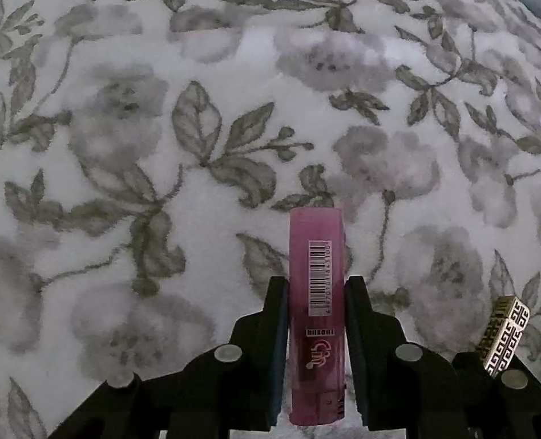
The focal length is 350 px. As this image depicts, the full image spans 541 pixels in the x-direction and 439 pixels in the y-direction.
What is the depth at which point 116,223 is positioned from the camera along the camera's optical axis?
6.52 inches

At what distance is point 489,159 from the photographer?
0.674 ft

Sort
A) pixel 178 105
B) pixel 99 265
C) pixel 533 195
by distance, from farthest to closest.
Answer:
1. pixel 533 195
2. pixel 178 105
3. pixel 99 265

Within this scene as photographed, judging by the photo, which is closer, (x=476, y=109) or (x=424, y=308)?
(x=424, y=308)

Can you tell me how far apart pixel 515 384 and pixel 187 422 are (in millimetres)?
71

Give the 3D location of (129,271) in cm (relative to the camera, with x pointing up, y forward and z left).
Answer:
(-2.6, 16.2, 6.9)

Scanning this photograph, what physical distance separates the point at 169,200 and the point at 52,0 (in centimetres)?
19.3

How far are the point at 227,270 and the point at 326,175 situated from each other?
7.3 centimetres

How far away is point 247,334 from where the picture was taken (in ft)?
0.314

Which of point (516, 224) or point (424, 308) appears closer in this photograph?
point (424, 308)

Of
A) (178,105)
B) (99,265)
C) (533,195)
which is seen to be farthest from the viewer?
(533,195)

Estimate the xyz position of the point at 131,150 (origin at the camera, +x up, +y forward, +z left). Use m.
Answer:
(0.036, 0.174, 0.075)

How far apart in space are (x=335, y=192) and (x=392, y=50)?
4.60 inches

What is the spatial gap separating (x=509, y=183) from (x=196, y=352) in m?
0.226

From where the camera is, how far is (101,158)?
171 mm

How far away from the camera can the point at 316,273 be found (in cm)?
11.9

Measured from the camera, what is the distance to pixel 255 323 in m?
0.100

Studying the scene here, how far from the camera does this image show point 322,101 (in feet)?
0.645

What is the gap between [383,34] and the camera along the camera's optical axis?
21.5 cm

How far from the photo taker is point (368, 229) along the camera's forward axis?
18.3 cm

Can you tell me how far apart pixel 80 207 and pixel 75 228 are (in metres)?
0.012

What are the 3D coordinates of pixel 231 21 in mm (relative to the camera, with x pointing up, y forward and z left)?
(127, 201, 28)

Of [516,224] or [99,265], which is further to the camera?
[516,224]
